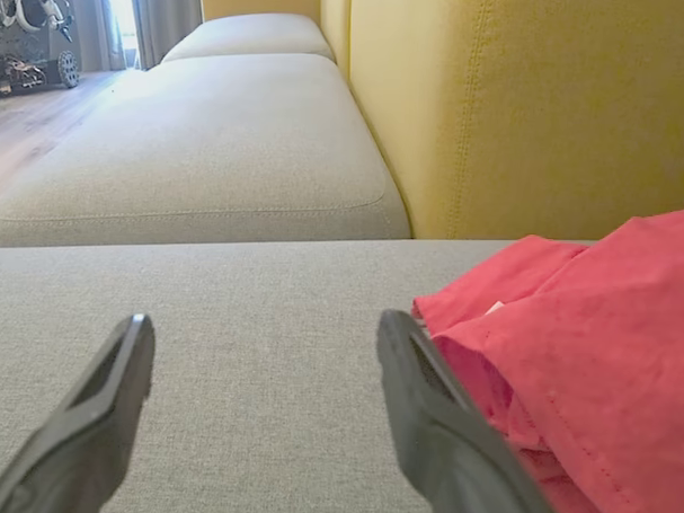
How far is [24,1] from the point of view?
2.976 m

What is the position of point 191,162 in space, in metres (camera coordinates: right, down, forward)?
(-0.205, -0.128, 0.742)

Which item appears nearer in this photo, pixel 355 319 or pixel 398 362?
pixel 398 362

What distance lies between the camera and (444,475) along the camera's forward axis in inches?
3.17

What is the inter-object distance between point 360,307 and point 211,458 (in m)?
0.160

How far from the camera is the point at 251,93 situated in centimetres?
110.2

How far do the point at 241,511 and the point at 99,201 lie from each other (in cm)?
53.8

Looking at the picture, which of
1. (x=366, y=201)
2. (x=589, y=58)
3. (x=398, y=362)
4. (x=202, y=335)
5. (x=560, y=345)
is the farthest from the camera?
(x=366, y=201)

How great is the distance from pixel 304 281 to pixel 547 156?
1.073ft

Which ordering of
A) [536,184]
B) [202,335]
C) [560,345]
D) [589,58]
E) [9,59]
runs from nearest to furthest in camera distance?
[560,345], [202,335], [589,58], [536,184], [9,59]

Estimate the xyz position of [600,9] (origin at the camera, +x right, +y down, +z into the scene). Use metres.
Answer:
(0.233, -0.225, 0.553)

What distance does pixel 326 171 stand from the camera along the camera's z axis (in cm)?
74.2

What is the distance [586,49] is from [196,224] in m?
0.443

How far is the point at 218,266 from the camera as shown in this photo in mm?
450

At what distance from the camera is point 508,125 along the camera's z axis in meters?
0.601

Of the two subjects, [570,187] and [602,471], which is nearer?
[602,471]

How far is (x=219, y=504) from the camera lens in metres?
0.244

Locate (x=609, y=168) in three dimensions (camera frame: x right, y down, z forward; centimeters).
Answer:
(27.3, -9.0, 62.4)

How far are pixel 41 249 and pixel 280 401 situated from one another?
0.336m

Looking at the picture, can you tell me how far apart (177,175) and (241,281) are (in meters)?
0.343

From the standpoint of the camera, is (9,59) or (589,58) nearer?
(589,58)

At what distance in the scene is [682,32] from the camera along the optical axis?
567 millimetres

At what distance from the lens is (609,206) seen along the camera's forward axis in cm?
64.6
